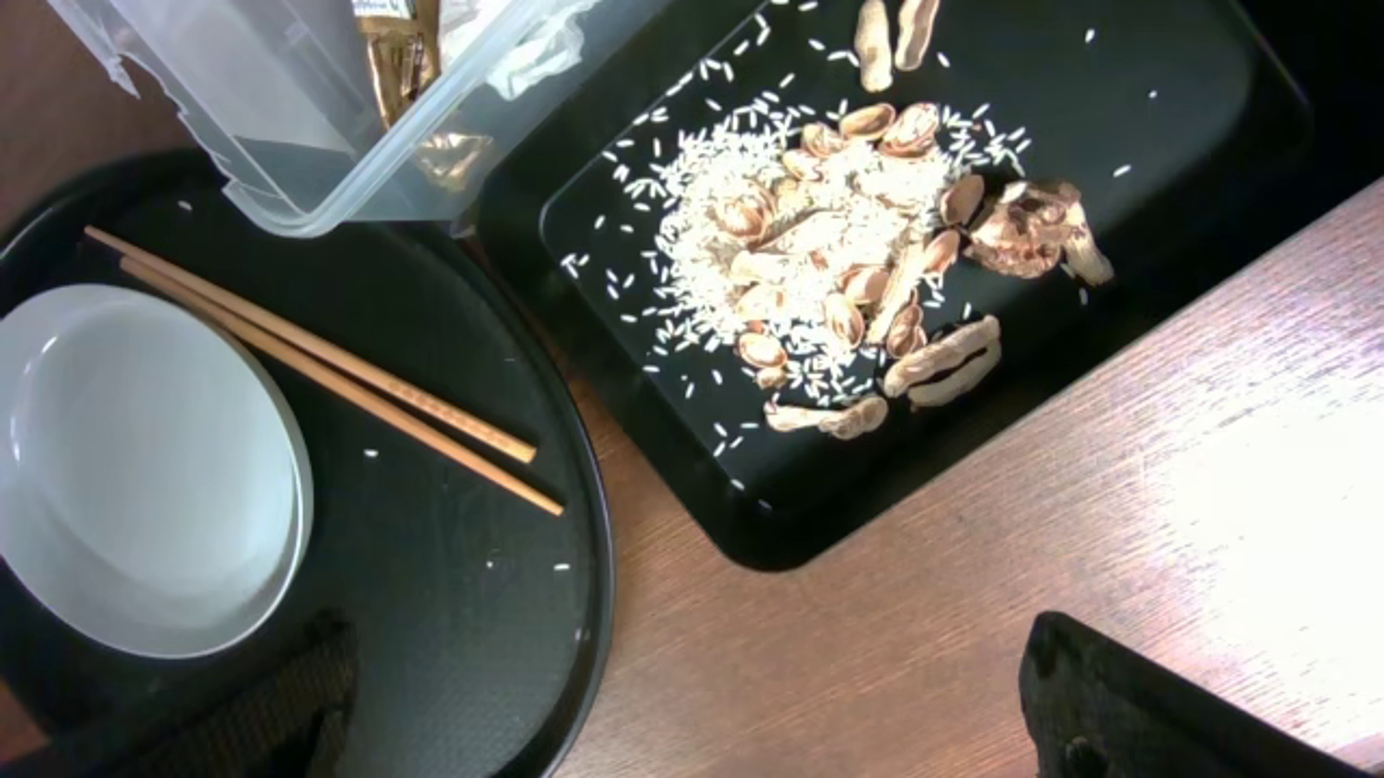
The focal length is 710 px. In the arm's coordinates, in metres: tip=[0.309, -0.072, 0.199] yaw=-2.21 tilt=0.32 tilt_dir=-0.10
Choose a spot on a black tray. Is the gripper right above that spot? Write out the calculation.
Black tray: at (468, 582)
Spot straight below the gripper: (770, 398)
Error right in the image: about -0.141 m
Error up in the image: about -0.095 m
Image right, in the arm's axes = (cos(yaw), sin(yaw)) = (cos(-2.21), sin(-2.21)) = (-0.597, -0.803)
Image up, in the arm's axes = (-sin(yaw), cos(yaw)) = (0.803, -0.597)
Move = error right * image right + error up * image up = -0.141 * (-0.597, -0.803) + (-0.095) * (0.803, -0.597) = (0.008, 0.170) m
New position = tip + move = (0.309, -0.072) + (0.008, 0.170) = (0.317, 0.098) m
Length of the move = sqrt(0.008^2 + 0.170^2) = 0.170 m
Lined up (within 0.02 m)? 0.170 >= 0.02, so no
